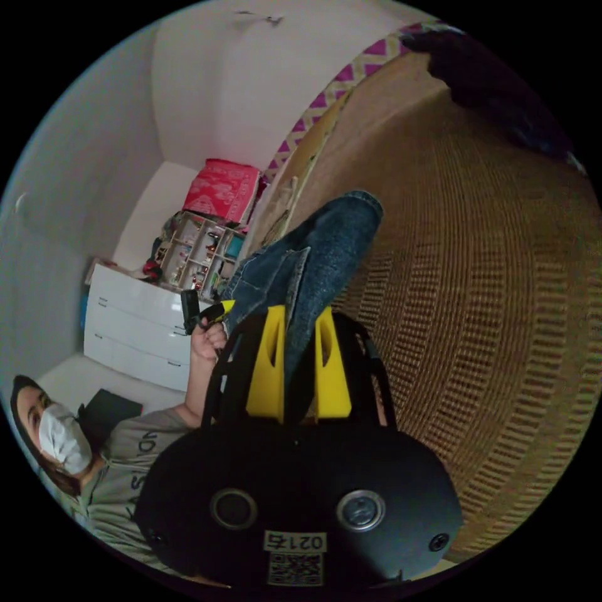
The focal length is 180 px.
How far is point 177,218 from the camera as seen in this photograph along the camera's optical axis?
224.1 cm

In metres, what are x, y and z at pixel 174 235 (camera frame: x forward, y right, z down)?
(2.275, -2.032, -1.114)

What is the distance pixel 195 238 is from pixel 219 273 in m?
0.709

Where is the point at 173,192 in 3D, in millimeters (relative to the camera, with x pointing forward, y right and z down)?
(2210, -2224, -1947)

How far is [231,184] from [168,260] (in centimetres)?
153.1

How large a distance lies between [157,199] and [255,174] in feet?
5.877

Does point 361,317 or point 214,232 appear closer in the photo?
point 361,317

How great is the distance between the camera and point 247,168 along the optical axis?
82.97 inches

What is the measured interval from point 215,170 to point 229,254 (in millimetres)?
1377

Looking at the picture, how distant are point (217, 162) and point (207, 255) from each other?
1491 millimetres

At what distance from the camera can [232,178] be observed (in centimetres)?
212.4

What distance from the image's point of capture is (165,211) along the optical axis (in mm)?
2210

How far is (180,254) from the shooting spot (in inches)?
95.37

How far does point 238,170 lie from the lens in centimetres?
210.2

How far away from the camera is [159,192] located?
2.109 m

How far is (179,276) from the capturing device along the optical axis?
2.461 meters

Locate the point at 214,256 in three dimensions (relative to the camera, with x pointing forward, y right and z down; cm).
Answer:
(259.6, -141.1, -79.5)

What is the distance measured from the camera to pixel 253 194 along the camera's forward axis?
2.258 meters

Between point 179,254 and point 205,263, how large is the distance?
0.483 metres
